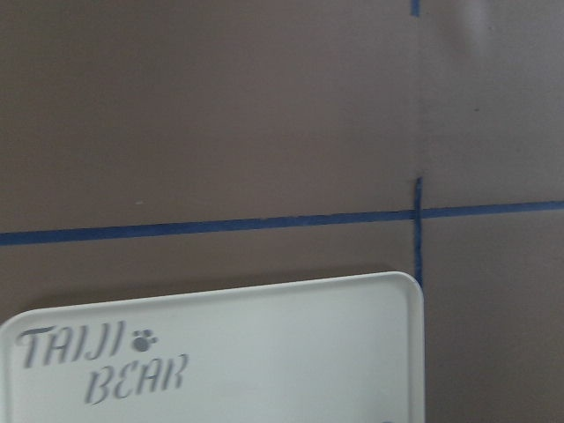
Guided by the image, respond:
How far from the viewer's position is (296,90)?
389 mm

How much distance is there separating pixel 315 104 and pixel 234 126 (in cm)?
8.2

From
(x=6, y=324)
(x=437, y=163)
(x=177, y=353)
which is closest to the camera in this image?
(x=6, y=324)

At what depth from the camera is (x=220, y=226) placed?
0.37 meters

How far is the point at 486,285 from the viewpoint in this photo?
456mm

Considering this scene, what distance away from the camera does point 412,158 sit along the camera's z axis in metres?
0.43

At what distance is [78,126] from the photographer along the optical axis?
0.33 m

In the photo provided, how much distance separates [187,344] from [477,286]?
314mm

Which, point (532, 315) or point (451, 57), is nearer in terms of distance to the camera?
point (451, 57)

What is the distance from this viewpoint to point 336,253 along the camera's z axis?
0.40 m

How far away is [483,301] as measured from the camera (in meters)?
0.46

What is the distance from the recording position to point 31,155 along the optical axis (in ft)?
1.06

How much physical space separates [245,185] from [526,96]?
1.138 ft

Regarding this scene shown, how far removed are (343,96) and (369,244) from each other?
0.15m

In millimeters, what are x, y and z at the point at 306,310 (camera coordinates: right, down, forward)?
(23, 92, 391)

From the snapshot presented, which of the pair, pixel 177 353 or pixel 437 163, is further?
pixel 437 163

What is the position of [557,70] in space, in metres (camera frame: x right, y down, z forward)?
(0.327, -0.171, 0.484)

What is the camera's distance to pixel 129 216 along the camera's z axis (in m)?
0.35

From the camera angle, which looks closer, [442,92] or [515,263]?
[442,92]

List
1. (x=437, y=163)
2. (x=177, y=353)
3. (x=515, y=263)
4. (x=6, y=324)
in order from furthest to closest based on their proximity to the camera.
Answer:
(x=515, y=263) > (x=437, y=163) > (x=177, y=353) > (x=6, y=324)

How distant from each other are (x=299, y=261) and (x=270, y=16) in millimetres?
231

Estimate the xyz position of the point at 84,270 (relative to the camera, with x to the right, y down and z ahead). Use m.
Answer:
(-0.162, 0.047, 0.336)

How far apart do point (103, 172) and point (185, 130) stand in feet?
0.25
